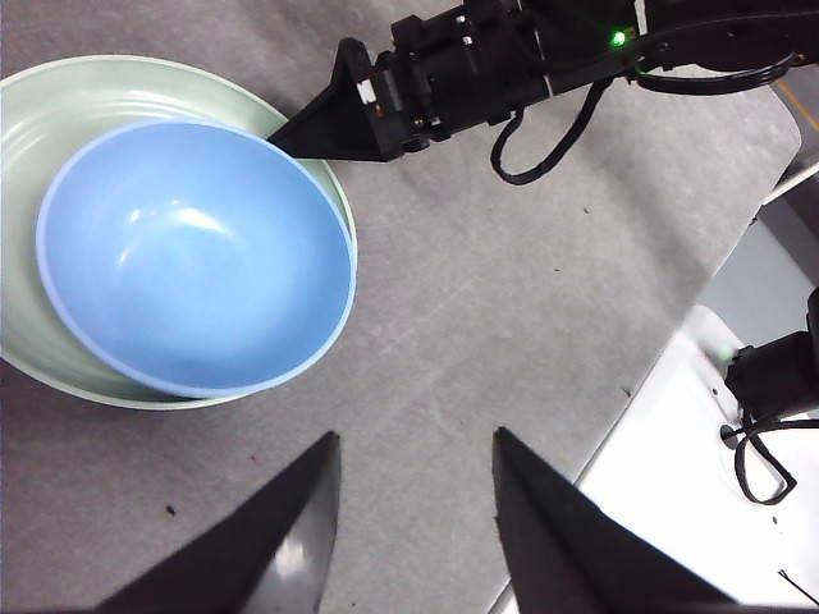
[request] Straight-line check: does the plate near (78, 96) lie within 0.21 m of the fingertips? Return JSON.
[reply] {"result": false}
[request] Determine whether the bowl near (193, 255) lies to the right or left of the gripper in image coordinates. Return JSON.
[reply] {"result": "left"}
[request] Down or up: in the picture, where is the plate near (78, 96) compared with the bowl near (193, 255)? Return JSON.
[reply] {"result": "up"}
